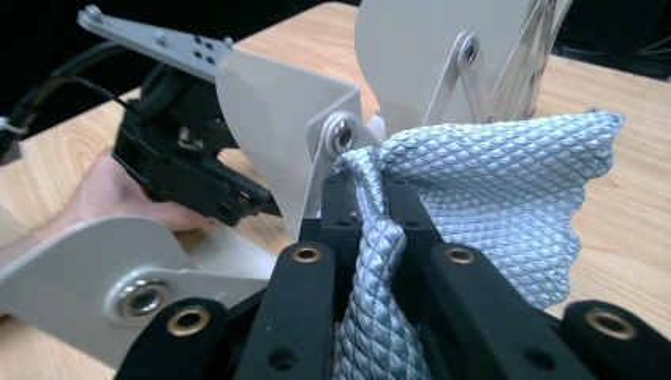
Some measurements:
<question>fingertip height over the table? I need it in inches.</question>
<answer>4.8 in.</answer>
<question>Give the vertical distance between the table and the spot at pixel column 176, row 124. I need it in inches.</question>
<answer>3.9 in.</answer>
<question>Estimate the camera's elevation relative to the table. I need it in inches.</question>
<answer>8.2 in.</answer>
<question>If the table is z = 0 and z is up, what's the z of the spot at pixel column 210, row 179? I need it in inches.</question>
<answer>2.8 in.</answer>
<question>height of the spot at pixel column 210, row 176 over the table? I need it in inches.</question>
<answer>2.8 in.</answer>
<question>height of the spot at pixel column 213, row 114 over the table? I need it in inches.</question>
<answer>4.0 in.</answer>
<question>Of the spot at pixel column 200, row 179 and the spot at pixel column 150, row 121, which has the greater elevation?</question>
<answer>The spot at pixel column 150, row 121.</answer>
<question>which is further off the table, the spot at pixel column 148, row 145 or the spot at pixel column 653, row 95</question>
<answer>The spot at pixel column 148, row 145.</answer>
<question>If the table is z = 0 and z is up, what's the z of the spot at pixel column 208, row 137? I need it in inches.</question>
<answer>3.3 in.</answer>
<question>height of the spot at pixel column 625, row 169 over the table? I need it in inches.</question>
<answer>0.0 in.</answer>
